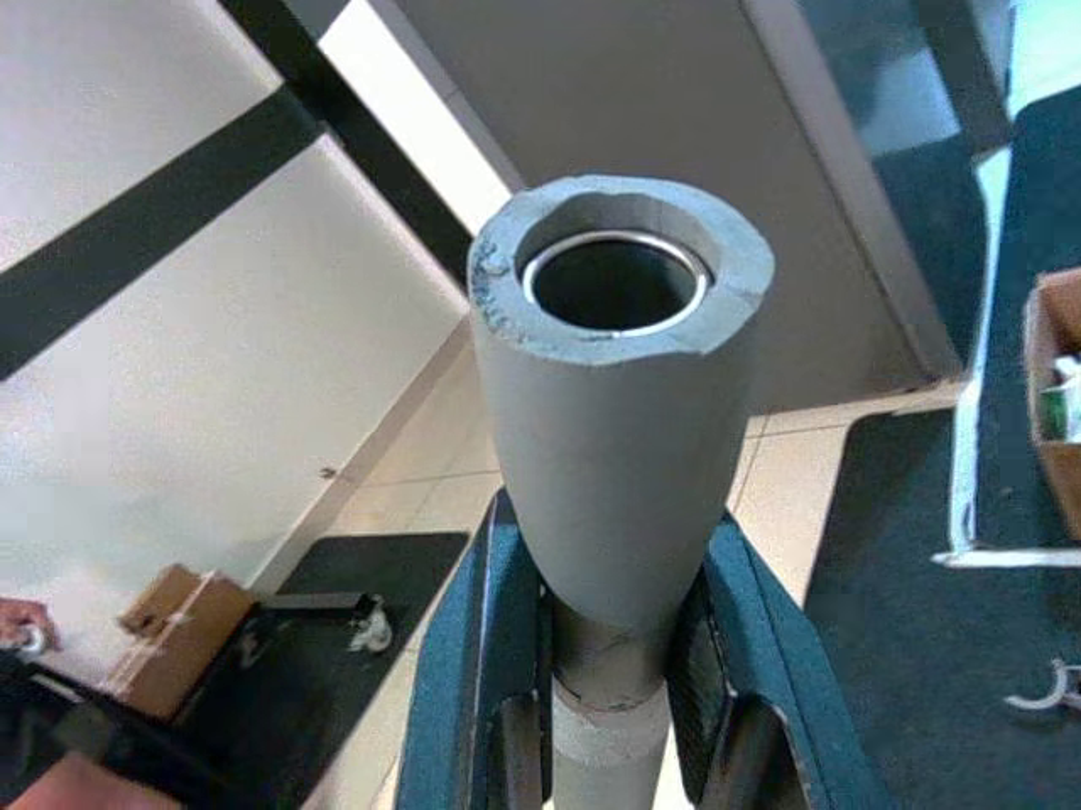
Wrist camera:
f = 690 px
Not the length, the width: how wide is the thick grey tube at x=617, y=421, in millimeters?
24mm
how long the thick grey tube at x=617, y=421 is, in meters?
0.044m
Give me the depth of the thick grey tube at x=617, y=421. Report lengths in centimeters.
5.8cm
